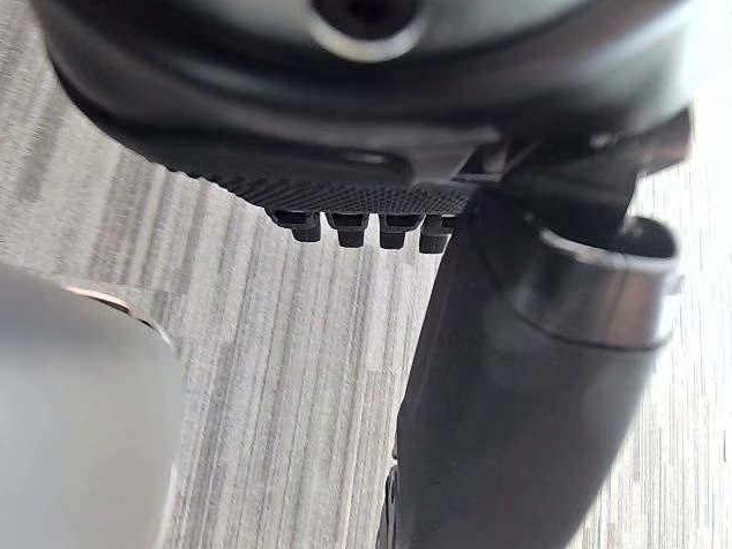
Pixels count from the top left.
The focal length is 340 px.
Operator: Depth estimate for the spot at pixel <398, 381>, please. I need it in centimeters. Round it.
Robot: About 65 centimeters.
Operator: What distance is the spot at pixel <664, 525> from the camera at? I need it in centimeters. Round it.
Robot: Roughly 75 centimeters.
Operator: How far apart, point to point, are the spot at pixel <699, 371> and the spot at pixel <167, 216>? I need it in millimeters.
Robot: Looks like 1249 millimeters.
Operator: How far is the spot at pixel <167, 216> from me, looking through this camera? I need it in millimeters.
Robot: About 550 millimeters.
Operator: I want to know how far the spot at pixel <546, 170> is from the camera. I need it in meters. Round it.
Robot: It's about 0.05 meters away.
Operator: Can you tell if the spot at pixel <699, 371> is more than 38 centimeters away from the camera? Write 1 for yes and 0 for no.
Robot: 1
